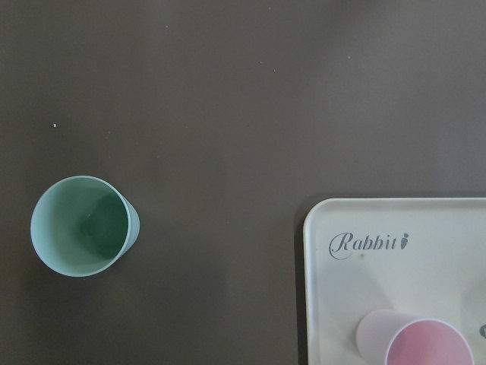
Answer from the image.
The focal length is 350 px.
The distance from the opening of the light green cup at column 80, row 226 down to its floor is 8.0 centimetres.
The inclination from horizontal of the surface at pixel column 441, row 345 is 80 degrees.
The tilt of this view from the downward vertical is 9 degrees.
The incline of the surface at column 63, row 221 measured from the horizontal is 85 degrees.
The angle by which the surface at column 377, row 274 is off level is 0 degrees.
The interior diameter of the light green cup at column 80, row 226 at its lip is 7.2 centimetres.
